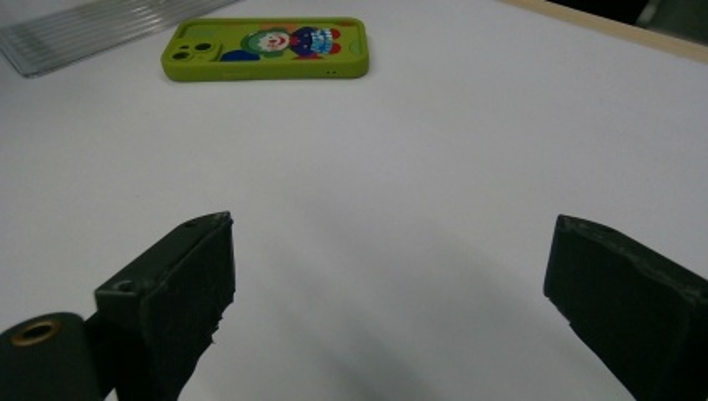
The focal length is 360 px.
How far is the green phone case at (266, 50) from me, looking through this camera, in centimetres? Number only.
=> 26.9
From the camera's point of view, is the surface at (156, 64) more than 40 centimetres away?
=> No
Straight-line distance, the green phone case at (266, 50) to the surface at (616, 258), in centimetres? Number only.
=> 26.0
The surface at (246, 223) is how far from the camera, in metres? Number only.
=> 0.186
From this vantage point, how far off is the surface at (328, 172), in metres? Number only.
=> 0.208
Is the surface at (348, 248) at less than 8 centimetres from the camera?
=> No
